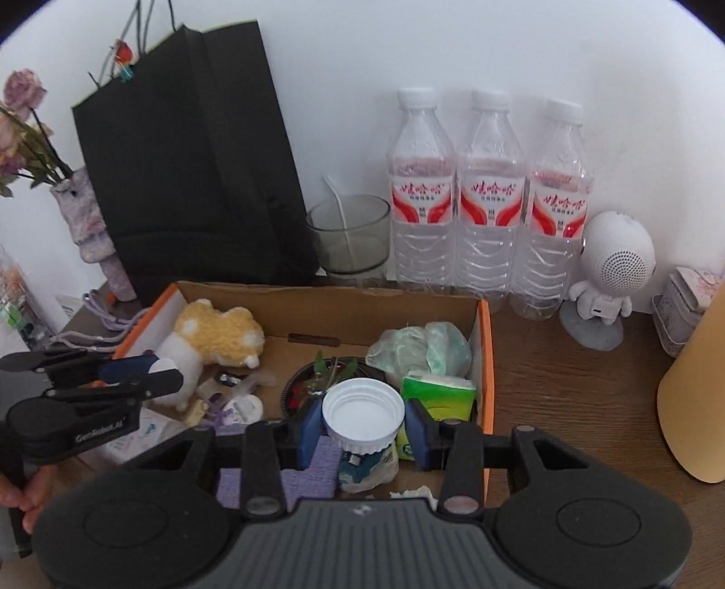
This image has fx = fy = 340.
**Am I right that the brown wooden bench located at 567,372 is closer to the camera than the white astronaut-shaped speaker located at 612,272, or not? True or false?**
False

**Where along the depth axis is the crumpled pale green plastic bag located at 419,349, counting from the camera? Round it. Reply in plain English.**
The estimated depth of the crumpled pale green plastic bag located at 419,349 from the camera is 25 centimeters.

**Give the 3D distance separating the white ribbed plastic screw cap located at 364,415 and the brown wooden bench located at 567,372. Round it. Reply in plain English.**
Taking depth into account, the white ribbed plastic screw cap located at 364,415 and the brown wooden bench located at 567,372 are 24 centimeters apart.

**Out of the white ribbed plastic screw cap located at 364,415 and the black paper bag located at 195,172, which is closer in? Reply in plain English.**
Between the white ribbed plastic screw cap located at 364,415 and the black paper bag located at 195,172, the one that comes first in depth is the white ribbed plastic screw cap.

